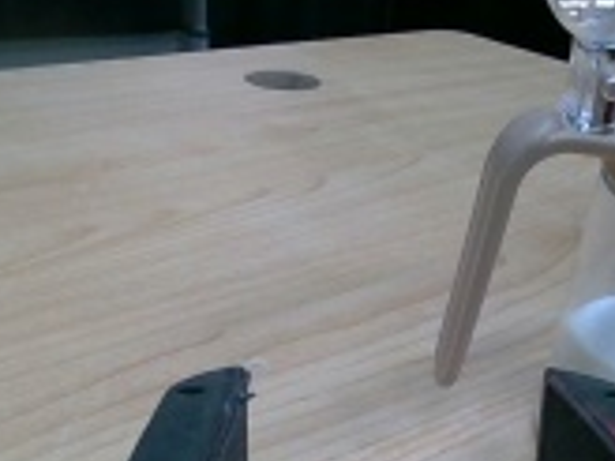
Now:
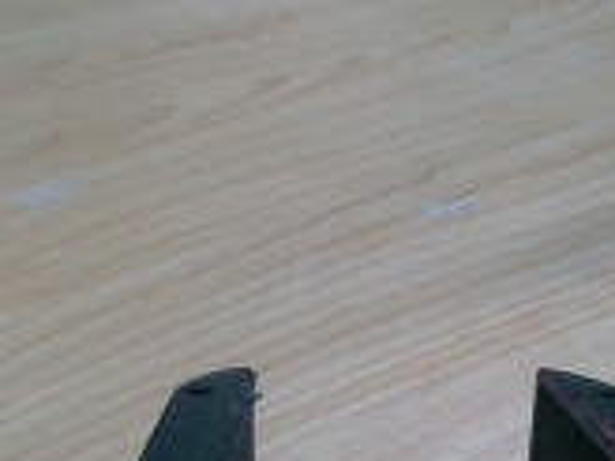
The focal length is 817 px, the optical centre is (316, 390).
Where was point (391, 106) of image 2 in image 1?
[196, 260]
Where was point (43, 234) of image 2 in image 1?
out of view
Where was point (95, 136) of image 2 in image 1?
out of view
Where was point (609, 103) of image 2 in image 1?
[409, 261]
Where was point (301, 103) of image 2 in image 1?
[105, 254]
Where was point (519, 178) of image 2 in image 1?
[310, 337]
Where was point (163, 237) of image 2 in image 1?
out of view
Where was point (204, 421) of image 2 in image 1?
on the gripper
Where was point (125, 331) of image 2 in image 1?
out of view
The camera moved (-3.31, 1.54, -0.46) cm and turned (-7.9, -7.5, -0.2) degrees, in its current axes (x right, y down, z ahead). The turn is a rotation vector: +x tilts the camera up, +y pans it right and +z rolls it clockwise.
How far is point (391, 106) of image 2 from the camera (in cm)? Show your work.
Match in image 1: (196, 260)
Lens distortion: small
With the camera's turn undone = (196, 260) rotated by (7.9, 7.5, 0.2) degrees = (303, 143)
Shift in x = 303 - 391 = -88 px
Pixels from centre = 303 - 316 = -13 px
Depth = (focal length * move right - pixels from centre * move ahead) / shift = (817 * (-3.31) - (-13) * (-0.46)) / (-88) = (-2704.27 - 5.98) / (-88) = -2710.25 / (-88) = 30.8 cm
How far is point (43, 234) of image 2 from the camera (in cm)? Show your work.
Match in image 1: out of view, so can't triangulate
Depth by eye: about 24.0 cm
